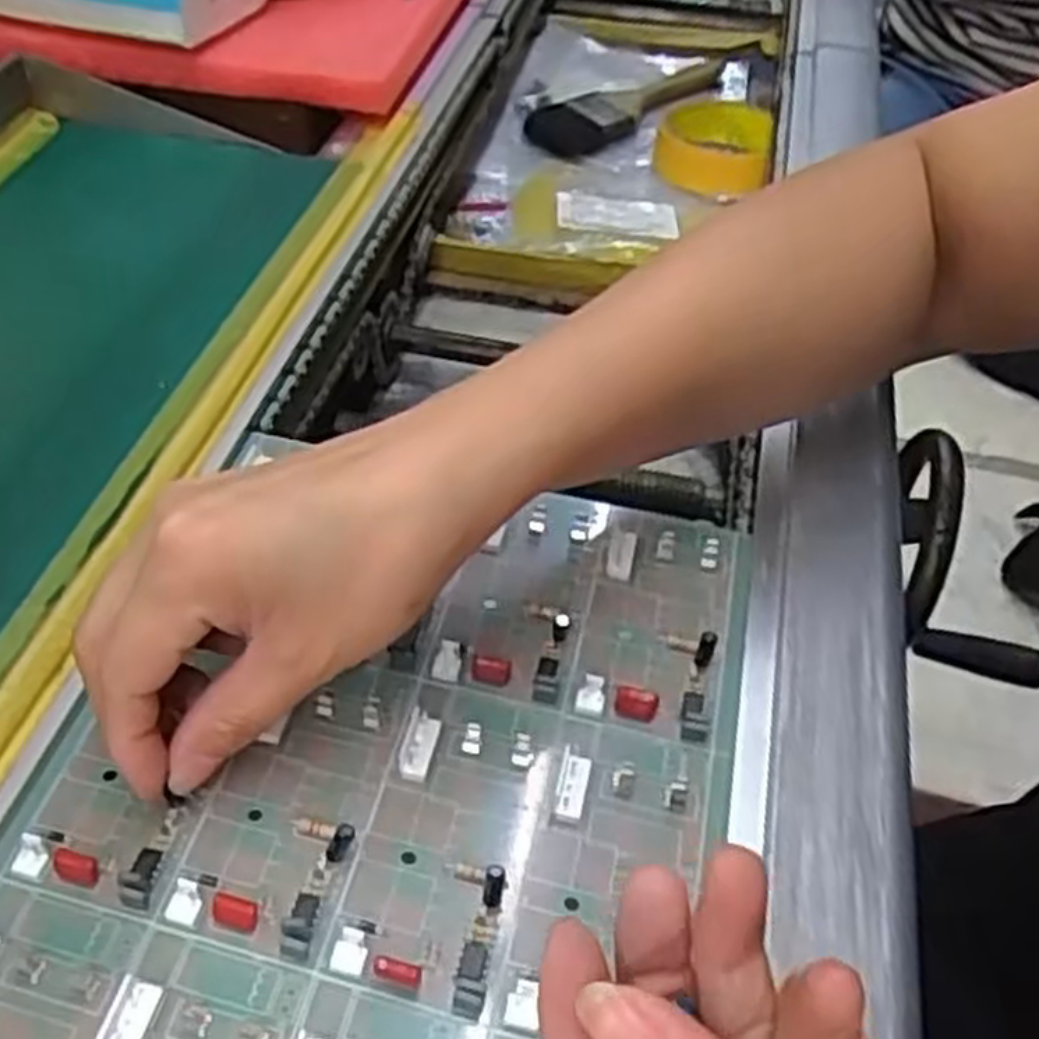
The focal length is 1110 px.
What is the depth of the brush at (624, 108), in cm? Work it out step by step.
Edges: (523, 135), (717, 85)
Real span across the line of sight ≈ 14.6 cm
Span in pixels = √((717 - 523)² + (135 - 85)²) = 200 px
Distance from the camera = focal length × real span / span in pixels = 1110 × 14.6 / 200 = 81.0 cm
